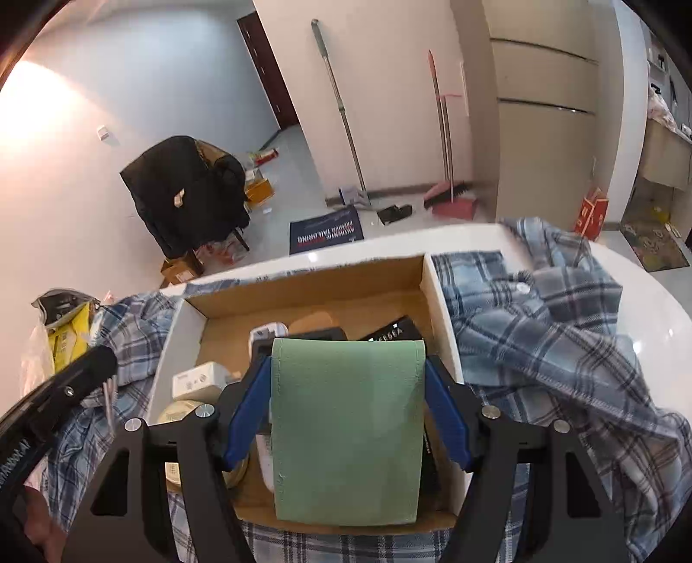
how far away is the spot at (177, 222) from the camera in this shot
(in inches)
Close to 47.0 inches.
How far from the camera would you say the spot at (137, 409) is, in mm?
The spot at (137, 409) sits about 220 millimetres away.
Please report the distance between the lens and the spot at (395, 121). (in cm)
Its depth is about 120.3 centimetres.
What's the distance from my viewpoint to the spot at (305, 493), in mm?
About 101 millimetres from the camera.
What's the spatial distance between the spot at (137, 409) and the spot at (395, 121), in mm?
Looks like 1518 millimetres.
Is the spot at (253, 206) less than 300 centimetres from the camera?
yes
